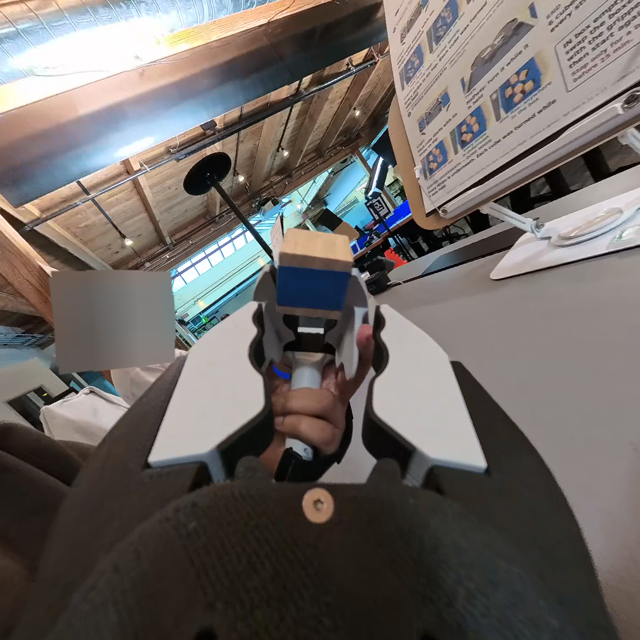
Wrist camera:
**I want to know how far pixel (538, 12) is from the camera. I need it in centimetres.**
26.4

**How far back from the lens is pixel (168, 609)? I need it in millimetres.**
39

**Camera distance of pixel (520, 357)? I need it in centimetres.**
26.6

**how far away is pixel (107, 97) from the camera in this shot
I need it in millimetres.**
2037

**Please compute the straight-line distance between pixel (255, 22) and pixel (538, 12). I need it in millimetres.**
3195

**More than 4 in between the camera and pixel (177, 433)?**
No

